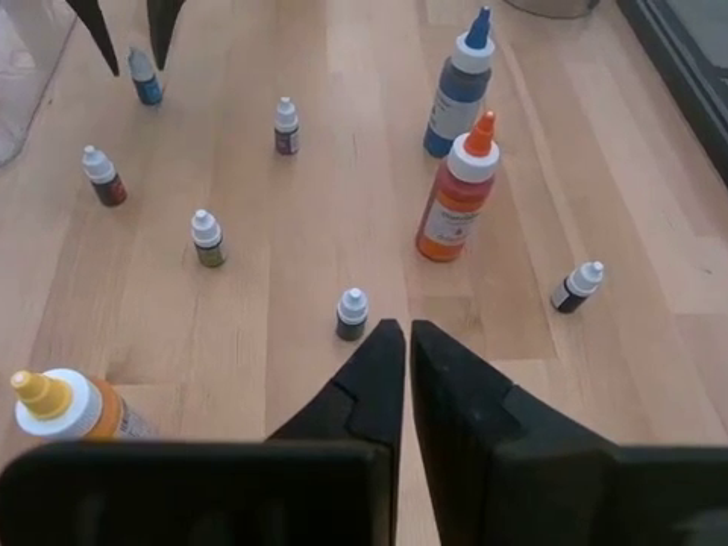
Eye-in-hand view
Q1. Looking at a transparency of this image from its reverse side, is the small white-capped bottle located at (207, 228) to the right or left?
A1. Right

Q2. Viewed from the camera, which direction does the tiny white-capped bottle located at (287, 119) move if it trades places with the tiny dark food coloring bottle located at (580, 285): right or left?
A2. Right

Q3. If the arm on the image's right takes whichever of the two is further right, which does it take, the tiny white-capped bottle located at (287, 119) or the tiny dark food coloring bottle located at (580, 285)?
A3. The tiny dark food coloring bottle

